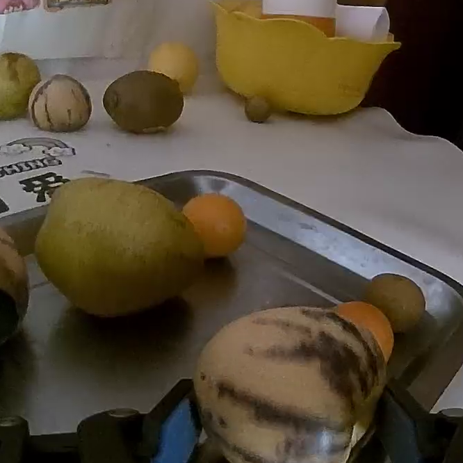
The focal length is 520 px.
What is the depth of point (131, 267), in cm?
18.6
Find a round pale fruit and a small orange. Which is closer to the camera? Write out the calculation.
Round pale fruit: at (288, 384), depth ~ 11.0 cm
Small orange: at (219, 221), depth ~ 24.7 cm
Comparison: 11.0 < 24.7
Closer to the camera: round pale fruit
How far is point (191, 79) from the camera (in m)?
0.501
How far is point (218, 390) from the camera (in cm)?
11.6
